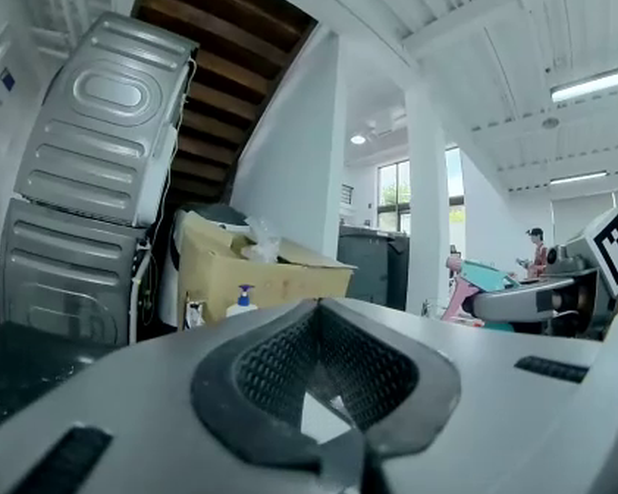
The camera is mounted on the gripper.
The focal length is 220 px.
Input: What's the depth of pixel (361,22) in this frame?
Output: roughly 958 mm
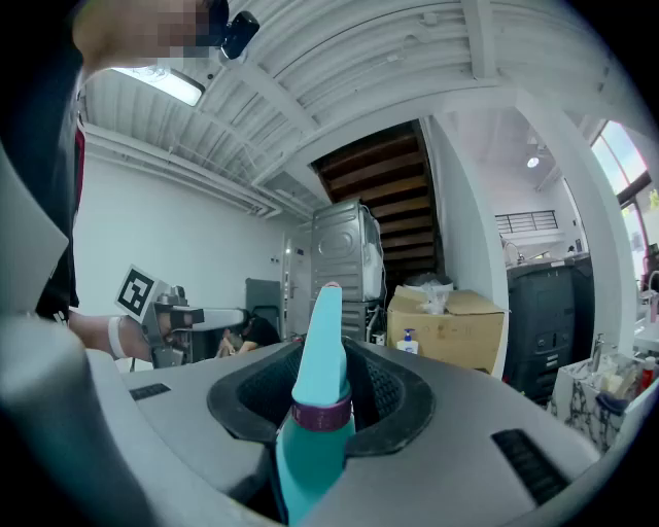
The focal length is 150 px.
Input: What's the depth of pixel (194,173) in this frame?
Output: roughly 1343 mm
